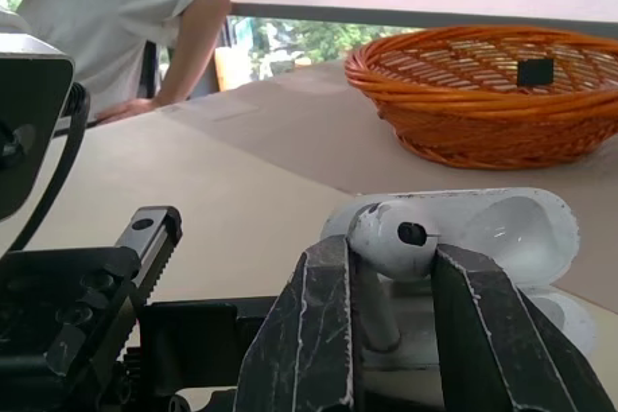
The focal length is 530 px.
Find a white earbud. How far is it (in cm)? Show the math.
Pixel: (389, 236)
Opposite edges: (359, 210), (430, 263)
Size in pixels = √((430 - 359)² + (263 - 210)²) = 89 px
Actual size ≈ 1.7 cm
Distance from the camera = focal length · actual size / size in pixels = 530 · 1.7 / 89 = 10.1 cm
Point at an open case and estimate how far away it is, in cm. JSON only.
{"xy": [506, 233], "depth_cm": 10.8}
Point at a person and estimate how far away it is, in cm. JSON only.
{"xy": [92, 6], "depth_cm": 108.3}
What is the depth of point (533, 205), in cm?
10.7
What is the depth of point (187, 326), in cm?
13.2
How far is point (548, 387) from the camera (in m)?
0.06
